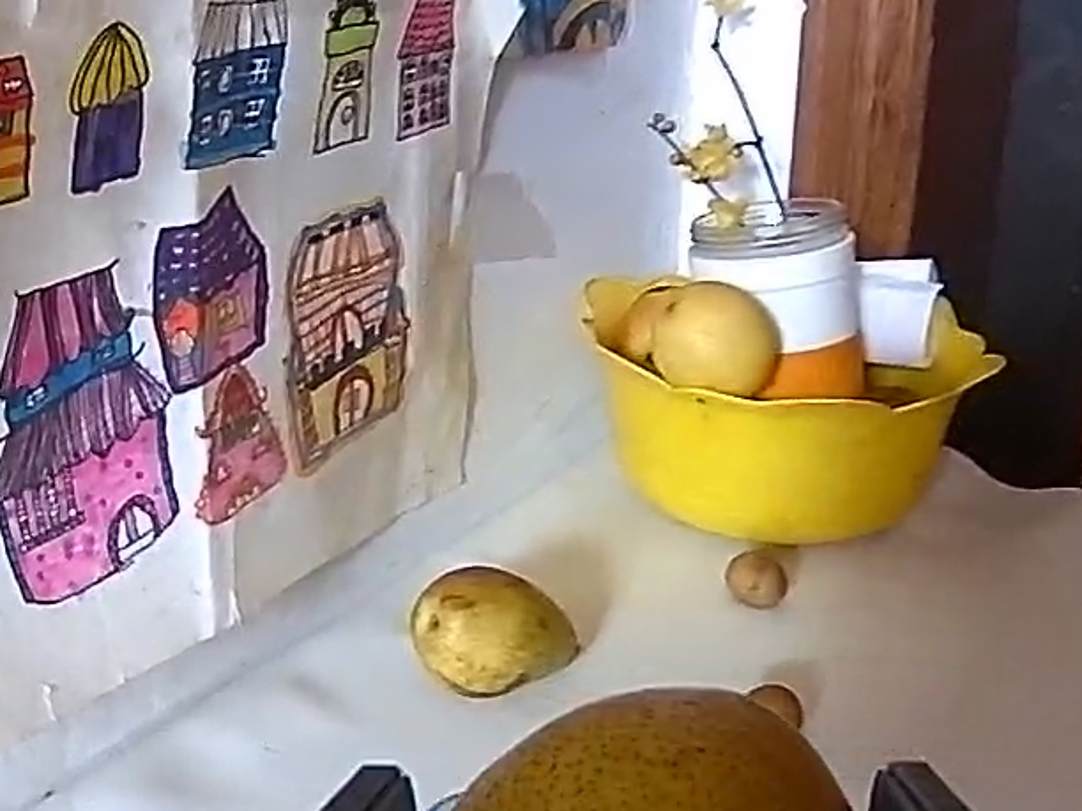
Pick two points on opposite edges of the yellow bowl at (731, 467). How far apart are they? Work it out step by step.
Actual span ≈ 16.9 cm
Edge pixels: (609, 404), (947, 431)
Span in pixels = √((947 − 609)² + (431 − 404)²) = 339 px
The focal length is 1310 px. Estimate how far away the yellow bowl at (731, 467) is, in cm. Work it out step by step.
Distance = focal length × actual span / span in pixels = 1310 × 16.9 / 339 = 65.3 cm
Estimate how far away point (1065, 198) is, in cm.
90.4
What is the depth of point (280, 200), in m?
0.48
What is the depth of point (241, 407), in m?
0.49
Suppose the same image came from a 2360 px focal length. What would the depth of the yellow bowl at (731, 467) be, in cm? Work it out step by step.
Distance = focal length × actual span / span in pixels = 2360 × 16.9 / 339 = 117.7 cm
